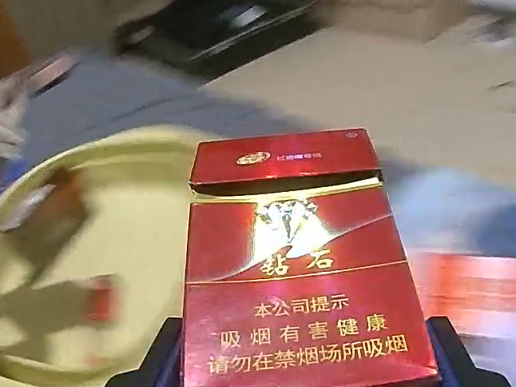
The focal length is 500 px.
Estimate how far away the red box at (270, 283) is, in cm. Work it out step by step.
Real size ≈ 5.1 cm
Edges: (184, 291), (410, 272)
Size in pixels = √((410 − 184)² + (291 − 272)²) = 227 px
Distance from the camera = focal length × real size / size in pixels = 500 × 5.1 / 227 = 11.2 cm
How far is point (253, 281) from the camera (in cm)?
11.2
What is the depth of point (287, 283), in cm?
11.1
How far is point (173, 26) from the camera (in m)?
2.107
